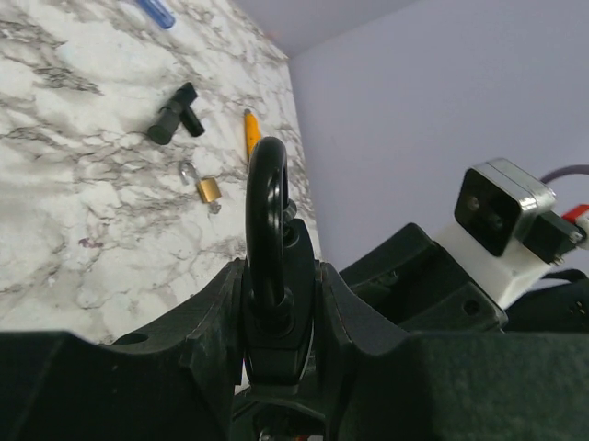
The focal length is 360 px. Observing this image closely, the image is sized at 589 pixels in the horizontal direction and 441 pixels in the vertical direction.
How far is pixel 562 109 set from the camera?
0.70m

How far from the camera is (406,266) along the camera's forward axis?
20.6cm

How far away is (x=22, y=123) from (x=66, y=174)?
0.05 metres

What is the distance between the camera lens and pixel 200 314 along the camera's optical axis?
0.09 meters

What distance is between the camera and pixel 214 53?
0.62 meters

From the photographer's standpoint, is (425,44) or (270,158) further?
(425,44)

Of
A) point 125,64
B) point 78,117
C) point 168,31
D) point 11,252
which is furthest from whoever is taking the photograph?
point 168,31

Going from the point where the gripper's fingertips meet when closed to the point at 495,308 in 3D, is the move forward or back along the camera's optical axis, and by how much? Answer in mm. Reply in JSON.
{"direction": "forward", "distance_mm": 22}

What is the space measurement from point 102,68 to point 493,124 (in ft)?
2.35

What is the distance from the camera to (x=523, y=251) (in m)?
0.19

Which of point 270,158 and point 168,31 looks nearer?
point 270,158

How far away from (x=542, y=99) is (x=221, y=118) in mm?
630

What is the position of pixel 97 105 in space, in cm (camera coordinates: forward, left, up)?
(38.5, 21.6, 12.9)

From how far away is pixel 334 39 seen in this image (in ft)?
2.99

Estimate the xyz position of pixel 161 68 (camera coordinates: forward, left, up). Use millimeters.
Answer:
(492, 187, 215)

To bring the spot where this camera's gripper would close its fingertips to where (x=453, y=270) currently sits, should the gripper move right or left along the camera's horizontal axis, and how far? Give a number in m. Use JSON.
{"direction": "right", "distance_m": 0.093}

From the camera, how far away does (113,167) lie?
38.8cm

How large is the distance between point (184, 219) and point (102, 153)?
12.8 cm

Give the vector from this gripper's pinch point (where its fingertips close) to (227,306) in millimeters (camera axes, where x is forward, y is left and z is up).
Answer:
(-42, 14, -5)

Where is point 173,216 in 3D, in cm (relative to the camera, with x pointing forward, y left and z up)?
(45.4, 15.7, 1.1)

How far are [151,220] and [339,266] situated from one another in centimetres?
54.0

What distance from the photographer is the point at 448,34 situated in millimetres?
793

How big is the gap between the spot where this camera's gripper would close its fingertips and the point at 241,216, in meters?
0.45

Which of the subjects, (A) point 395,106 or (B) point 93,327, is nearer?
(B) point 93,327

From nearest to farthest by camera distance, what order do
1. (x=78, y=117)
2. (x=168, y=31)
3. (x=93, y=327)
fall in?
(x=93, y=327) → (x=78, y=117) → (x=168, y=31)

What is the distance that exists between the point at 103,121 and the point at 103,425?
0.41 meters

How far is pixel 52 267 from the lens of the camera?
310mm
